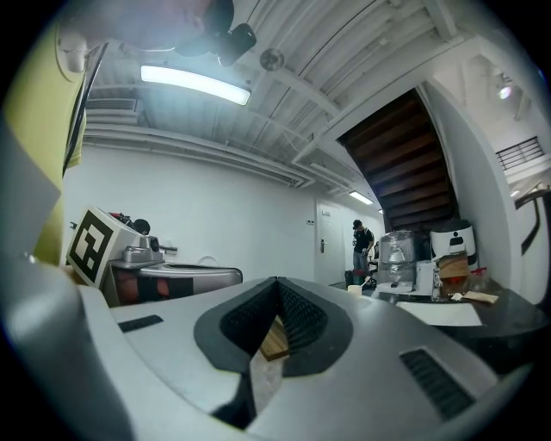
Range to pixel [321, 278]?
282 centimeters.
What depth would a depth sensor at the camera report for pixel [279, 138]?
199 centimeters.
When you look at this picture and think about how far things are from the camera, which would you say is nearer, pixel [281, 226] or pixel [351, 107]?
Pixel [351, 107].
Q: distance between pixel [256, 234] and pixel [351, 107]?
233 centimeters.
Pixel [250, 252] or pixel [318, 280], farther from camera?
Pixel [318, 280].
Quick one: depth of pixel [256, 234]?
228 centimeters.
